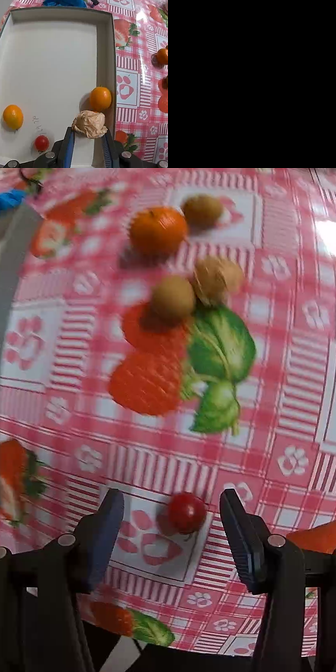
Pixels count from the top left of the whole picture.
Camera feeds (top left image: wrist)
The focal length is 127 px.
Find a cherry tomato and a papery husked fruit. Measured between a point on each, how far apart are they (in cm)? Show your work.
Cherry tomato: at (41, 142), depth ≈ 17.6 cm
Papery husked fruit: at (89, 123), depth ≈ 10.7 cm
Difference in the image plane ≈ 8.5 cm
Depth difference = 17.6 - 10.7 = 6.9 cm
Straight-line distance = sqrt(difference in the image plane^2 + depth difference^2) = sqrt(8.5^2 + 6.9^2) = 10.9 cm
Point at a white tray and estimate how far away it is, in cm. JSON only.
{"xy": [111, 45], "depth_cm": 20.3}
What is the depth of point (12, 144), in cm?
18.6
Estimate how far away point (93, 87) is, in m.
0.215
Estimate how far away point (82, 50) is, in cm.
22.0
